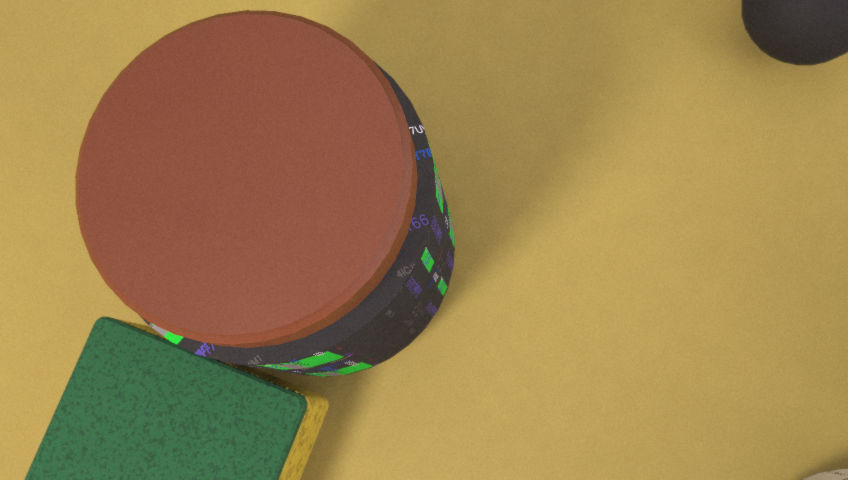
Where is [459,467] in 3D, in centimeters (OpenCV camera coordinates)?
(1.2, 7.7, 28.4)

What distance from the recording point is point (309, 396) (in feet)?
0.88

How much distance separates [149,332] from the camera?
27.0cm

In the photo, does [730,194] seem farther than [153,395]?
Yes

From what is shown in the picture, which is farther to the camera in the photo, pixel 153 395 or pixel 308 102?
pixel 153 395

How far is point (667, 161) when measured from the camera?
0.974 ft

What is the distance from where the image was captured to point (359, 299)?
0.20 m

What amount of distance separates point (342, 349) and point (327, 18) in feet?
0.50

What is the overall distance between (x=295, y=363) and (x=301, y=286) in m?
0.03

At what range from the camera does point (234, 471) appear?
0.832ft

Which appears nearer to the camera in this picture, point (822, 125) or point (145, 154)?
point (145, 154)

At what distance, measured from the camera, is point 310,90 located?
201 millimetres

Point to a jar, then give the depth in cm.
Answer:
(266,197), 19.7 cm

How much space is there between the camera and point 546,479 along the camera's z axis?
280 mm

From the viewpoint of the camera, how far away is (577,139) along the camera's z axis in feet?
0.99

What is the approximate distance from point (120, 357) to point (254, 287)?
0.09 m

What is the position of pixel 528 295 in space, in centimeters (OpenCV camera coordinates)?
(3.6, 1.9, 29.3)

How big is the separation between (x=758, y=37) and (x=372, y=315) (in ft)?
0.55
